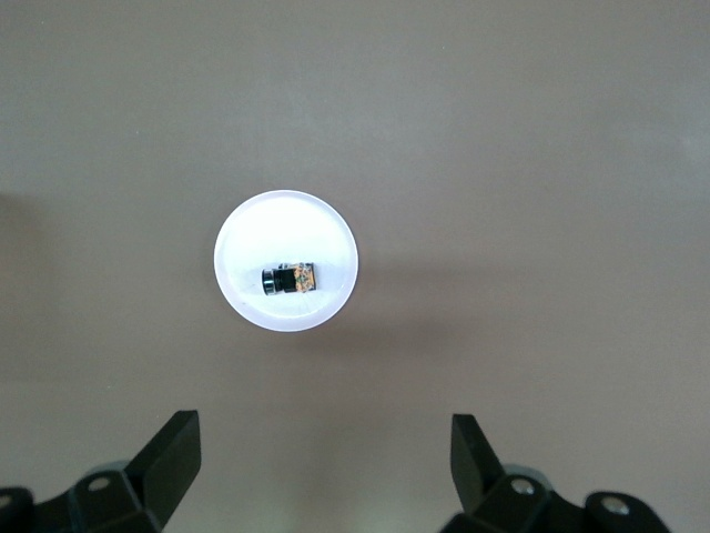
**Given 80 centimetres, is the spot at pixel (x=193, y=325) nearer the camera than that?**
yes

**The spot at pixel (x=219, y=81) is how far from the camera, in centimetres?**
approx. 53 centimetres

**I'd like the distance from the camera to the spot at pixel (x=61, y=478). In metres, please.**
approx. 0.62 metres

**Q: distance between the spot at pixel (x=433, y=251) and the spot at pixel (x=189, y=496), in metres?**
approx. 0.50 metres

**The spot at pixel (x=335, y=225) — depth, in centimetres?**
approx. 56 centimetres

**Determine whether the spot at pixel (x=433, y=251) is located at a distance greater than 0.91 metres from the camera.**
no

